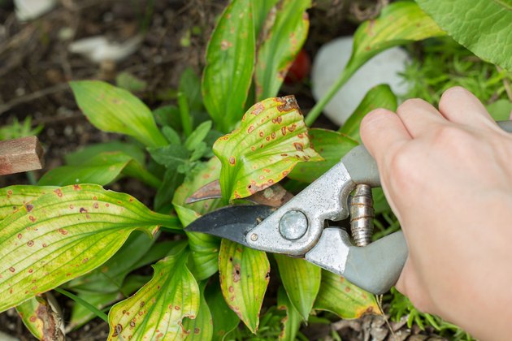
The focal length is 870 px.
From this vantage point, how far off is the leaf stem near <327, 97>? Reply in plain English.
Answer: Roughly 22.3 in.
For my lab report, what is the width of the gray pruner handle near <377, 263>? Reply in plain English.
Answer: 0.9 in, roughly.
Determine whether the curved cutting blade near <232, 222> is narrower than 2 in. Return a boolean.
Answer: True
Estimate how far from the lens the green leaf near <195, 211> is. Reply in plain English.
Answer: Its depth is about 20.1 in.
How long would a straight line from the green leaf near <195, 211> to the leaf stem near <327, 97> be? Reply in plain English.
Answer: Just about 4.8 in.
